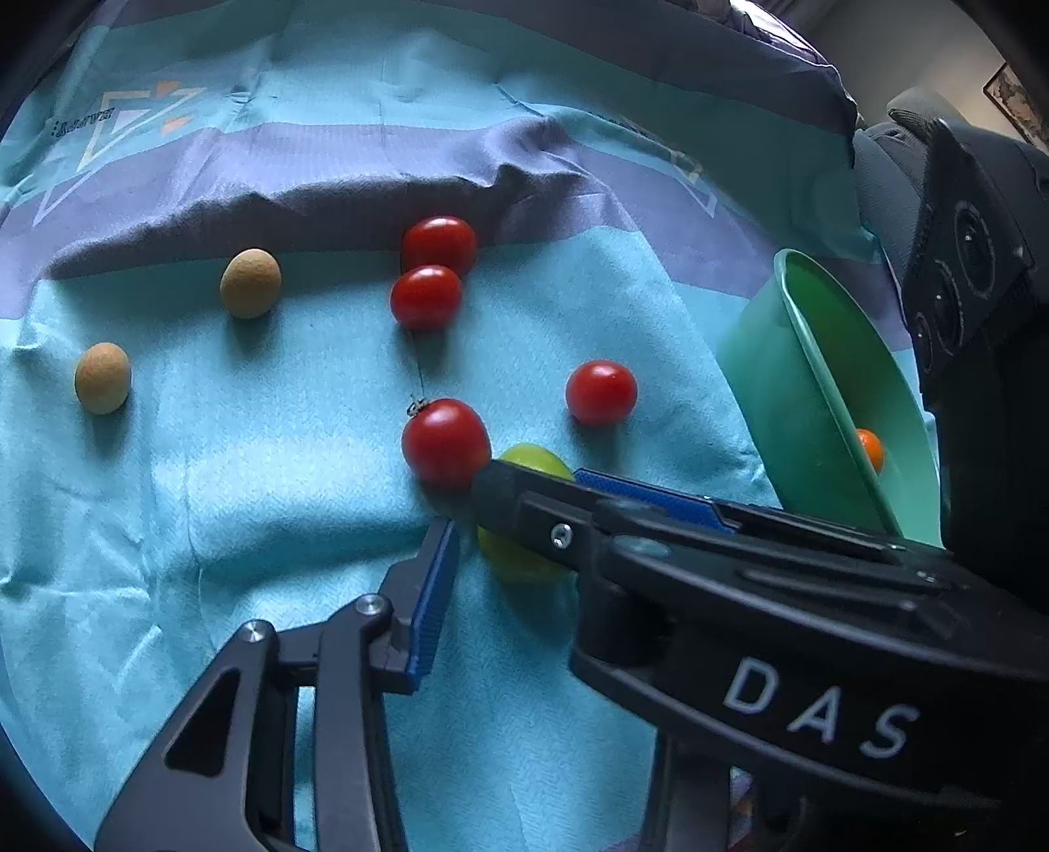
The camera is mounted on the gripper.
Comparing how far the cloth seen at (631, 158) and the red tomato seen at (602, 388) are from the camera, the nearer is the red tomato.
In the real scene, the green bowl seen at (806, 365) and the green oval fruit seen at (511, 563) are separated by 122 millimeters, point to point.
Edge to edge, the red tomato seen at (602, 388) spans 27 millimeters.
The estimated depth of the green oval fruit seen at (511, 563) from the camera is 106 millimeters.
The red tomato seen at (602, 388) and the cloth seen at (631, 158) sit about 302 millimeters from each other.
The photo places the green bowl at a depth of 118 millimeters.
